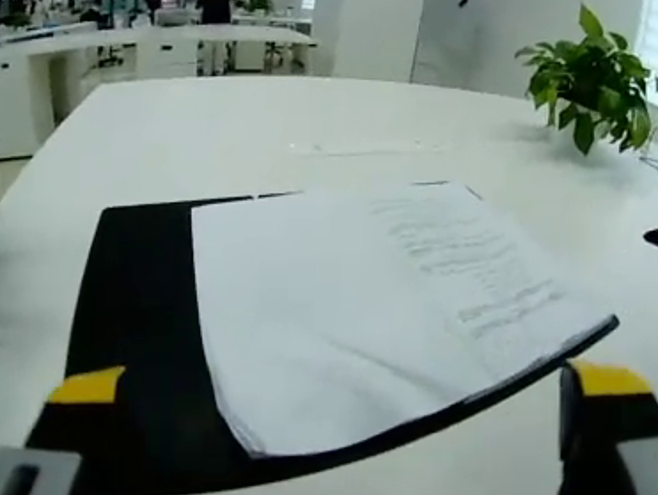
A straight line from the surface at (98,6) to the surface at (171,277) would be 598.3 cm long.
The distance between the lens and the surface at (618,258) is 40.2 cm.
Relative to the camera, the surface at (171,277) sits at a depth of 30.7 cm.
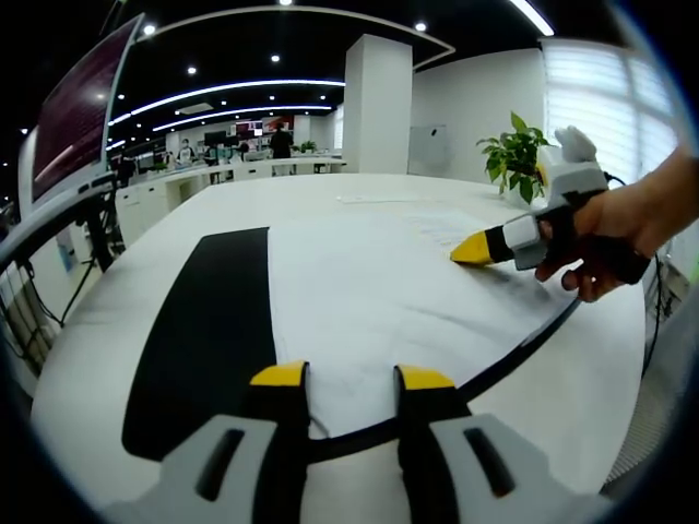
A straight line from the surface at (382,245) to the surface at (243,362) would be 19.8 cm long.
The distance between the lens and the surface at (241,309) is 16.4 cm.
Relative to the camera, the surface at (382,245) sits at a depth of 26.8 cm.
